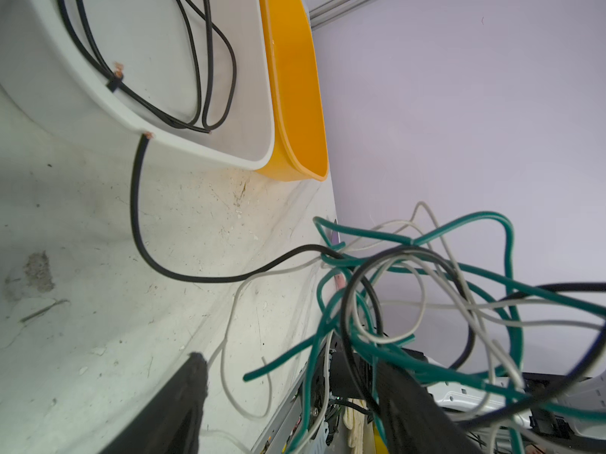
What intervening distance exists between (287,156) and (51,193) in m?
0.177

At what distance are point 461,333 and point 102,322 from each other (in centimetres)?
73.6

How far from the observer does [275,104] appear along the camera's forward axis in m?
0.234

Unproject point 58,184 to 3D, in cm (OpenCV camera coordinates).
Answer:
(-12.6, -2.1, 12.7)

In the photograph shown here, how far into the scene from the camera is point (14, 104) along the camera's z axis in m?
0.115

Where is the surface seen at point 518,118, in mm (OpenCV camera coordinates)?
(471, -224, 572)

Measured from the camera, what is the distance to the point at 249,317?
0.262 metres

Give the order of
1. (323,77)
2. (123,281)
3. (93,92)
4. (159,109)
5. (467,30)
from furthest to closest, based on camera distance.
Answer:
(323,77), (467,30), (159,109), (123,281), (93,92)

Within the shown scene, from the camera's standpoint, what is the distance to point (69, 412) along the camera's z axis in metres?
0.120

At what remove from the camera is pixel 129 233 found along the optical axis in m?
0.158

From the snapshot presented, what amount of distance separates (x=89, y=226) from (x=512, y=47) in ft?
2.647

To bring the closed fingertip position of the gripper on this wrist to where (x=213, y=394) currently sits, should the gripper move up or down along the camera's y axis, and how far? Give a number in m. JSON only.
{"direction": "down", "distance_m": 0.076}

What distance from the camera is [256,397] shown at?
0.257m

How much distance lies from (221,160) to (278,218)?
20.6 centimetres

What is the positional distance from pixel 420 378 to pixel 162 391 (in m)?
0.088

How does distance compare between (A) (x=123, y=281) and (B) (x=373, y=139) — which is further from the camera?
(B) (x=373, y=139)

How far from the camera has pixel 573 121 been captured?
540 mm

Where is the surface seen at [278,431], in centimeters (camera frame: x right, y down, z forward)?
(-2.8, 21.0, 28.3)

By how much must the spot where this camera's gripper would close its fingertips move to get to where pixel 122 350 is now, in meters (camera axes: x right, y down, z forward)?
(-0.101, 0.017, 0.051)

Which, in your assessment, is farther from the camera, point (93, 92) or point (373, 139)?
point (373, 139)

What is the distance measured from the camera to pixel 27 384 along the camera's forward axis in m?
0.108

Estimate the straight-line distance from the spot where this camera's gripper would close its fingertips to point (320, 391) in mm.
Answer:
351

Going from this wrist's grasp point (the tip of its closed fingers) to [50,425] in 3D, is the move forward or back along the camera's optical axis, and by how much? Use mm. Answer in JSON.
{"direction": "forward", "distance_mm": 19}

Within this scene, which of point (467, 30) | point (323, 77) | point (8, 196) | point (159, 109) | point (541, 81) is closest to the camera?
point (8, 196)

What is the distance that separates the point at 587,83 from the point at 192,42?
74.5 cm

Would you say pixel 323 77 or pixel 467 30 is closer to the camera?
pixel 467 30

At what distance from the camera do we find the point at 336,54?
2.322 ft
